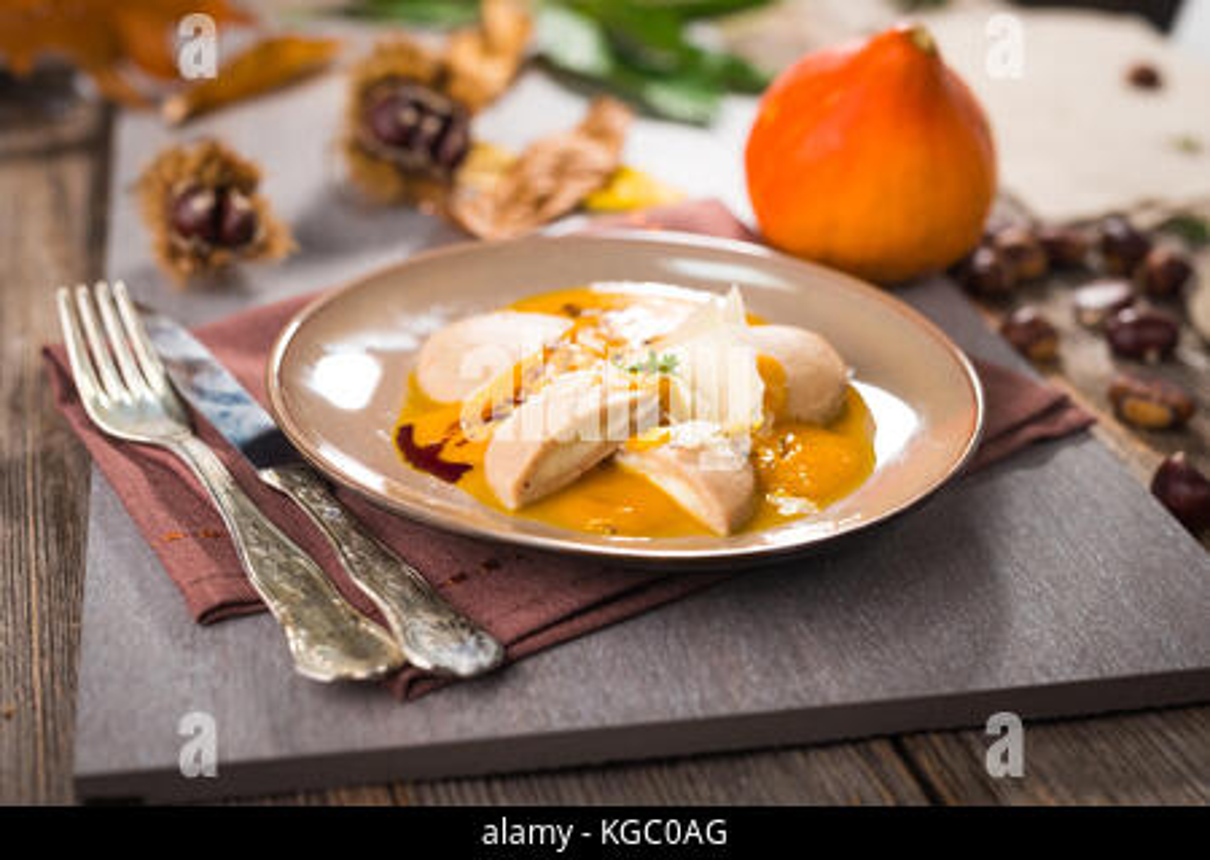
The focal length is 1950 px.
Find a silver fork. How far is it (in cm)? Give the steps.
Location: (254, 536)
Endpoints: (60, 288), (364, 678)
Span in pixels = sqrt((364 - 60)**2 + (678 - 288)**2) = 494 px
Real span ~ 18.2 cm
Distance from the camera = focal length * real span / span in pixels = 1950 * 18.2 / 494 = 71.8 cm
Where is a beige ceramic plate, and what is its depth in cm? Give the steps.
Location: (479, 278)
Endpoints: (270, 364), (980, 391)
Span in pixels = sqrt((980 - 270)**2 + (391 - 364)**2) = 711 px
Real span ~ 28.1 cm
Distance from the camera = focal length * real span / span in pixels = 1950 * 28.1 / 711 = 77.1 cm
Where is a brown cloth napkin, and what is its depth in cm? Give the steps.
Location: (442, 557)
Endpoints: (135, 517), (1087, 420)
Span in pixels = sqrt((1087 - 135)**2 + (517 - 420)**2) = 957 px
Real span ~ 34.0 cm
Distance from the camera = focal length * real span / span in pixels = 1950 * 34.0 / 957 = 69.3 cm
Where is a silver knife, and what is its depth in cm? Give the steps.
Location: (326, 511)
Endpoints: (143, 313), (477, 673)
Span in pixels = sqrt((477 - 143)**2 + (673 - 313)**2) = 491 px
Real span ~ 17.4 cm
Distance from the camera = focal length * real span / span in pixels = 1950 * 17.4 / 491 = 69.1 cm
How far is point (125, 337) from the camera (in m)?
0.805
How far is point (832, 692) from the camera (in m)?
0.652
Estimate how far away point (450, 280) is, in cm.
82.6
